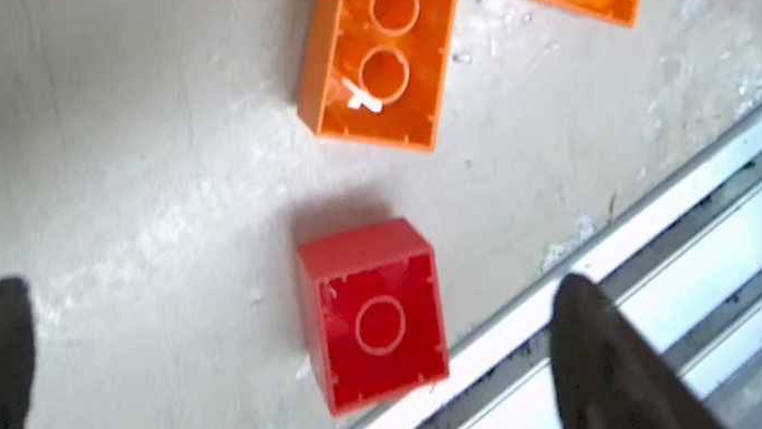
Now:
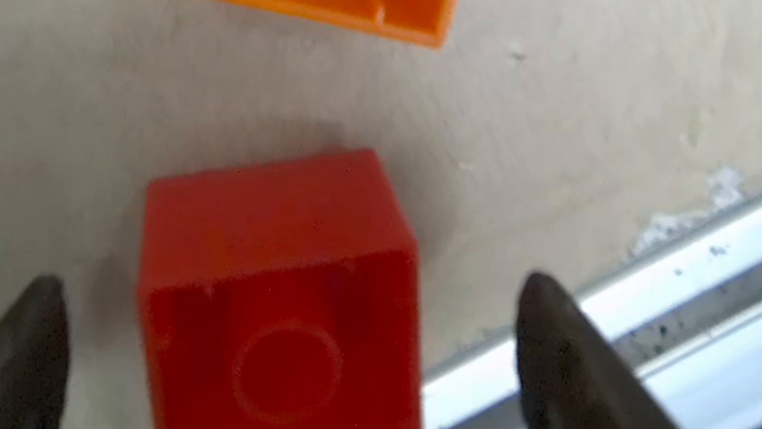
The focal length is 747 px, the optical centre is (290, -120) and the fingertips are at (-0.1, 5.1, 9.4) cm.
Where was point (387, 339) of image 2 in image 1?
[424, 303]
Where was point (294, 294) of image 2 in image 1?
[381, 281]
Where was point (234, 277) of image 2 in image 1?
[355, 272]
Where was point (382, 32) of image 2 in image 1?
[408, 148]
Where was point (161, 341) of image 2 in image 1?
[323, 310]
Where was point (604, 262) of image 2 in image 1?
[529, 276]
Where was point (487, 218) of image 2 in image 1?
[465, 253]
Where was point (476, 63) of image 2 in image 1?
[449, 165]
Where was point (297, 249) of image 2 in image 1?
[383, 255]
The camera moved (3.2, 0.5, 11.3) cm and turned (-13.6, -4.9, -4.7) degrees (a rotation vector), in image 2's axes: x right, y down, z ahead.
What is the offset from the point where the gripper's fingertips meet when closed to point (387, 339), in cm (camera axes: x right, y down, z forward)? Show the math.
Same point in image 1: (424, 303)
Lens distortion: small
With the camera's turn undone = (424, 303) rotated by (13.6, 4.9, 4.7) degrees = (449, 109)
Disparity in y = 109 - 339 = -230 px
Pixels from centre = 109 - (-120) = 229 px
Depth = (focal length * move down - pixels from centre * move ahead) / disparity = (747 * 0.5 - 229 * 11.3) / (-230) = (373.5 - 2587.7) / (-230) = -2214.2 / (-230) = 9.6 cm
Right of the camera ≈ 1.3 cm
Down from the camera ≈ 5.6 cm
From the fingertips = (right, down, depth) - fingertips = (1.3, 5.6, 9.6) - (-0.1, 5.1, 9.4) = (1.4, 0.5, 0.2) cm
Between the fingers? yes
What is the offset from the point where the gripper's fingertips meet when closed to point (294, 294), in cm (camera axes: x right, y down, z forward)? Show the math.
Same point in image 1: (381, 281)
Lens distortion: small, but non-square pixels can throw off triangulation
Depth ≈ 8.8 cm
Right of the camera ≈ 0.0 cm
Down from the camera ≈ 4.5 cm
From the fingertips = (right, down, depth) - fingertips = (0.0, 4.5, 8.8) - (-0.1, 5.1, 9.4) = (0.1, -0.6, -0.6) cm
Between the fingers? yes
